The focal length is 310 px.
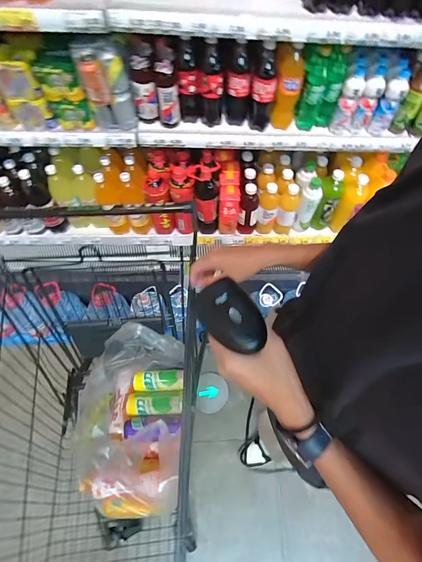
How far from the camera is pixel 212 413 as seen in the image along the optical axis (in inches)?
53.93

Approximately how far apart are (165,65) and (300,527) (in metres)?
1.65

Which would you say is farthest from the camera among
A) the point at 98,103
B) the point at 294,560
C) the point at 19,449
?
the point at 294,560

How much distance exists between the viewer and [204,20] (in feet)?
2.41

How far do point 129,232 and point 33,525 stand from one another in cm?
96.0

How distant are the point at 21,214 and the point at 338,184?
1.02 metres

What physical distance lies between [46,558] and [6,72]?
4.010 feet

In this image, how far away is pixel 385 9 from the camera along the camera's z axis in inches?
27.29

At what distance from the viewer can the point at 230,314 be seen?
0.34 metres

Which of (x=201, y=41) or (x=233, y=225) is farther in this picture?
(x=233, y=225)

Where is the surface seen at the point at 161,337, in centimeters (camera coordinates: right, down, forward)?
(-12.7, 15.1, 83.1)

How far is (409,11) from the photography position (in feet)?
2.24

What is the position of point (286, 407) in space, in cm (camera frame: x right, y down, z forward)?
(8.7, 14.4, 34.5)

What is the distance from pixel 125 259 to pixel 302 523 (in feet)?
4.17

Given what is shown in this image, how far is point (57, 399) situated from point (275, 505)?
93.2cm

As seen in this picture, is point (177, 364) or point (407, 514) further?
point (177, 364)

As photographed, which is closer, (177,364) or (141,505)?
(141,505)

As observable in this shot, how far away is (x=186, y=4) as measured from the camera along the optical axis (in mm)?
757

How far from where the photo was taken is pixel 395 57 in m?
0.86

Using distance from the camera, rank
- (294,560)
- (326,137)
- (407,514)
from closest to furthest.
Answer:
(407,514) < (326,137) < (294,560)

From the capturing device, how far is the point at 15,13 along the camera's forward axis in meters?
0.72

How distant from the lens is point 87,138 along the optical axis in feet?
3.36

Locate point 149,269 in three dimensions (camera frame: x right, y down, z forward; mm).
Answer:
(-264, -51, 1370)
